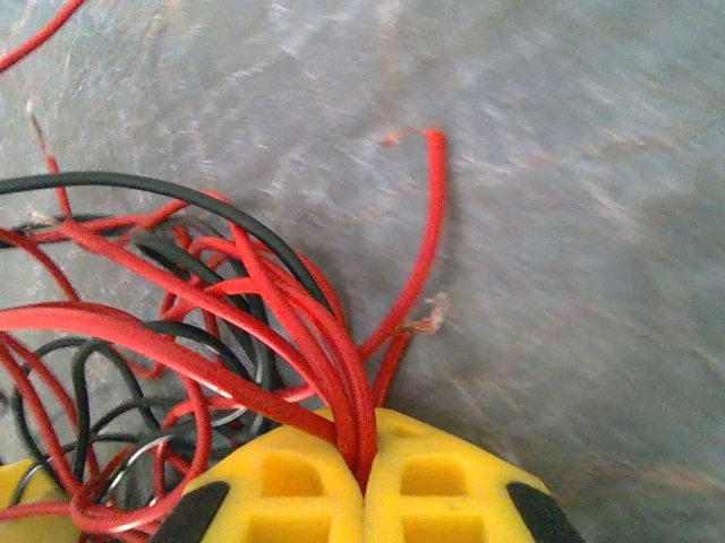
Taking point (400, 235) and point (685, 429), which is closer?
point (685, 429)

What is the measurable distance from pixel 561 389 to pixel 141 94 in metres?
0.163

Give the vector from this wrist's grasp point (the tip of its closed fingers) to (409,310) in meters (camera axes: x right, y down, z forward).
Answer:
(0.009, -0.026, 0.001)

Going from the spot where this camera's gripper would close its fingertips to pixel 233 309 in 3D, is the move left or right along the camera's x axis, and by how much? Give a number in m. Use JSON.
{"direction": "left", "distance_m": 0.028}

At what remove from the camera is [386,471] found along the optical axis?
0.220 feet

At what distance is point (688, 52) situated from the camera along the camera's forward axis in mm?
68

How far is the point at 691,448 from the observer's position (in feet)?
0.221

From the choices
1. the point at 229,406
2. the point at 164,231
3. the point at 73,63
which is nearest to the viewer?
the point at 229,406

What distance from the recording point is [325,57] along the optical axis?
10.9 cm

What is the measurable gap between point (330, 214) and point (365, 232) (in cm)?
1.1

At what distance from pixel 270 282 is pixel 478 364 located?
0.044 metres

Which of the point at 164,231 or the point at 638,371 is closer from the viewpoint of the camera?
the point at 638,371

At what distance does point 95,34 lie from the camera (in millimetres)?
177

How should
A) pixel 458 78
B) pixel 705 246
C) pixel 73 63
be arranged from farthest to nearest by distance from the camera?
pixel 73 63
pixel 458 78
pixel 705 246

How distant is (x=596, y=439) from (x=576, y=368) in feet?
0.040

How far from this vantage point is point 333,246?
0.107 meters

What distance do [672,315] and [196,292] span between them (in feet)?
0.285

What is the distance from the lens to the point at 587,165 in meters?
0.076

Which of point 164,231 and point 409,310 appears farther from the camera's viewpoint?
point 164,231

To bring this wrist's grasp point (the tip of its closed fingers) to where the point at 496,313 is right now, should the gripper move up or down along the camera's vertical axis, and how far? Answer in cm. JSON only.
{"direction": "up", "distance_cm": 2.6}

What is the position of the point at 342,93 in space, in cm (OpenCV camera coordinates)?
(-0.6, -4.2, 10.6)

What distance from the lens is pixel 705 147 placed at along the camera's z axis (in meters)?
0.067

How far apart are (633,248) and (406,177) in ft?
0.150

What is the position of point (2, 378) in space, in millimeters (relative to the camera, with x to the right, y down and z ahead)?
(-187, 57, 225)

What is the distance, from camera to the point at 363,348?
0.099 metres

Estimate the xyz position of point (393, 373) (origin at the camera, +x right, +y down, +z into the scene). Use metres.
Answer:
(0.006, 0.023, 0.097)

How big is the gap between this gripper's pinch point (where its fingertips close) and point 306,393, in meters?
0.021
